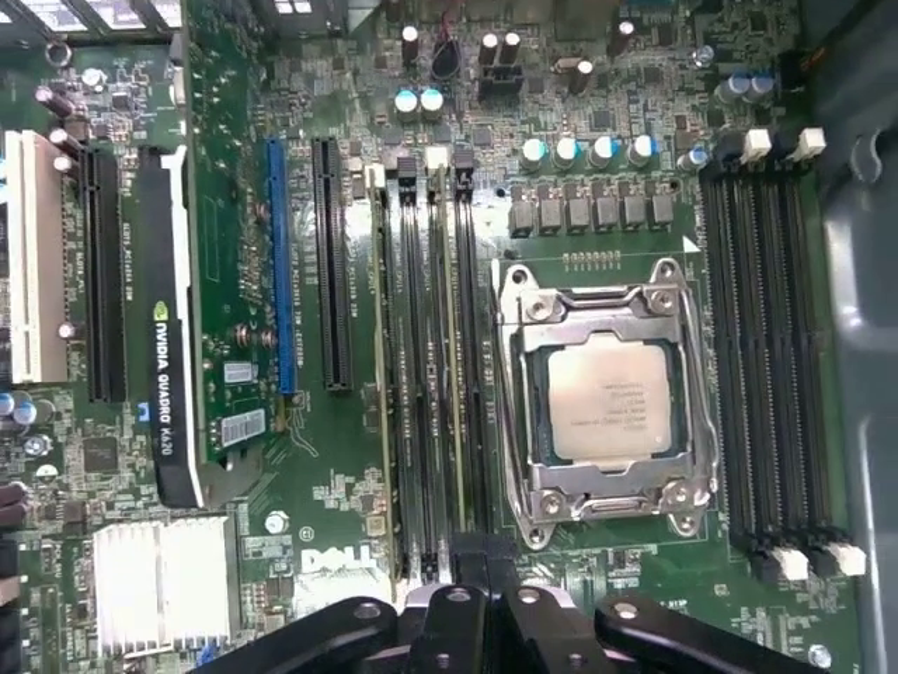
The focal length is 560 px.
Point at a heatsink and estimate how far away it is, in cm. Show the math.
Position in the image: (163, 575)
Edge pixels: (95, 591), (235, 580)
Span in the image = sqrt((235 - 95)**2 + (591 - 580)**2) = 140 px
True span ~ 4.5 cm
Depth = focal length * true span / span in the image = 560 * 4.5 / 140 = 18.0 cm
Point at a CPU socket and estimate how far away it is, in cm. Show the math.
Position in the image: (609, 435)
Edge pixels: (498, 406), (706, 389)
Span in the image = sqrt((706 - 498)**2 + (406 - 389)**2) = 209 px
True span ~ 7.6 cm
Depth = focal length * true span / span in the image = 560 * 7.6 / 209 = 20.4 cm
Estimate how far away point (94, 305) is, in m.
0.192
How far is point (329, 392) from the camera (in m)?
0.201
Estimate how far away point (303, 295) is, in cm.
20.2
